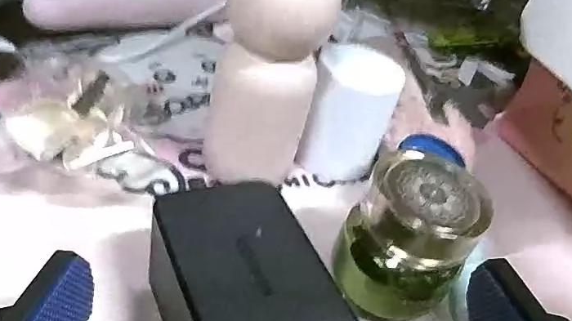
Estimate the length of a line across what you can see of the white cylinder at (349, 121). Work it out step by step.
True span ≈ 6.2 cm
Edge pixels: (336, 180), (367, 47)
Span in the image = √((367 − 336)² + (180 − 47)²) = 137 px
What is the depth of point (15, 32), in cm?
26.5
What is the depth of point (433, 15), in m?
0.412
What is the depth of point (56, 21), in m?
0.265
